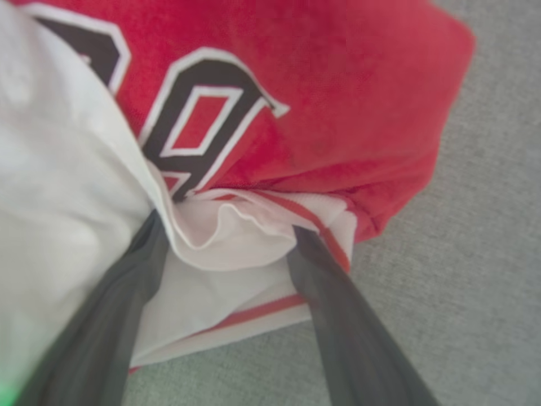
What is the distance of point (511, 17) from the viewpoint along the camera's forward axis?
90mm

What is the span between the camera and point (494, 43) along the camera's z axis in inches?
3.56

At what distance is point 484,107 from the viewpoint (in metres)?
0.094

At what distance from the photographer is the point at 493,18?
90mm

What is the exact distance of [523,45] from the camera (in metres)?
0.090

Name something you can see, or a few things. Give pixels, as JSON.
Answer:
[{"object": "garment", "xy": [356, 85]}]

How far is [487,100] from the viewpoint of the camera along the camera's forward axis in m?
0.093

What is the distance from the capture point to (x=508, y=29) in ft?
0.299

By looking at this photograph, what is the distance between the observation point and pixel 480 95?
94mm
